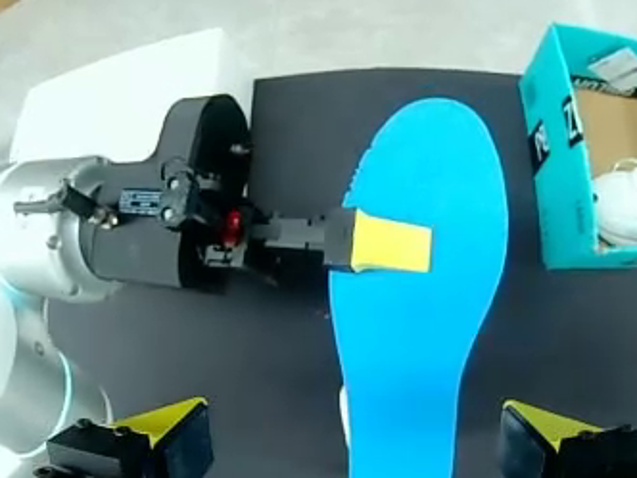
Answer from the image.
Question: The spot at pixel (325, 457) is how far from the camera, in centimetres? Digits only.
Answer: 49.0

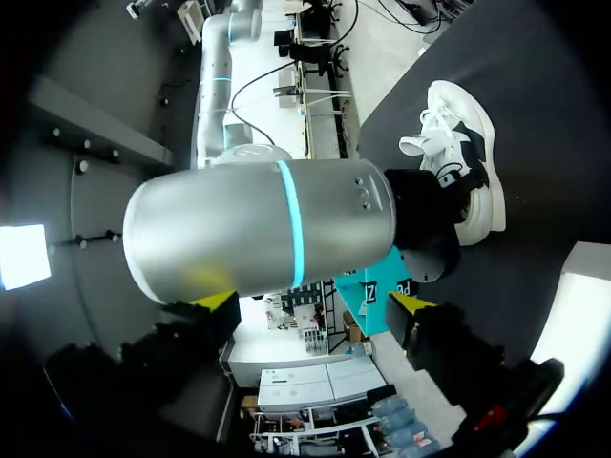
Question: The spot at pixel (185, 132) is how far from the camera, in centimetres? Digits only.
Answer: 270.9

